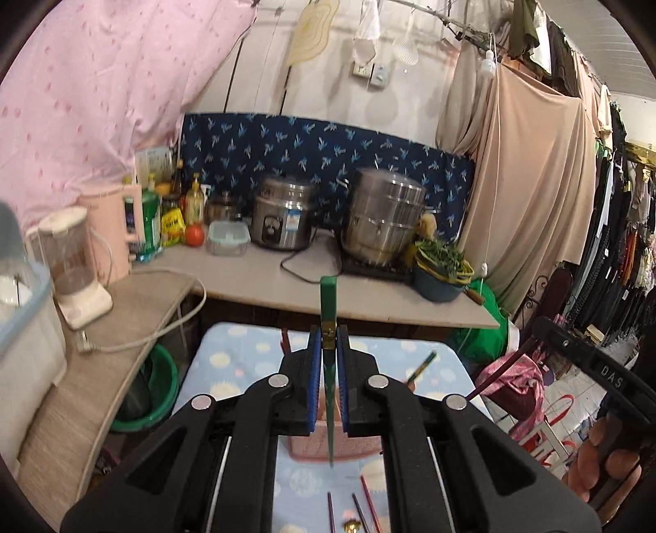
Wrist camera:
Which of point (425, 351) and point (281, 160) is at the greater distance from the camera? It's point (281, 160).
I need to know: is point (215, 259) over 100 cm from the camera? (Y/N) N.
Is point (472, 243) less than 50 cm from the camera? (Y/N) N.
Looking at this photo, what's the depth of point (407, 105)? That's 105.4 cm.
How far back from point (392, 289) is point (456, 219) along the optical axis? It's 23.1 cm farther away.
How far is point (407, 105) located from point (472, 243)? Somewhere around 77.6 cm.
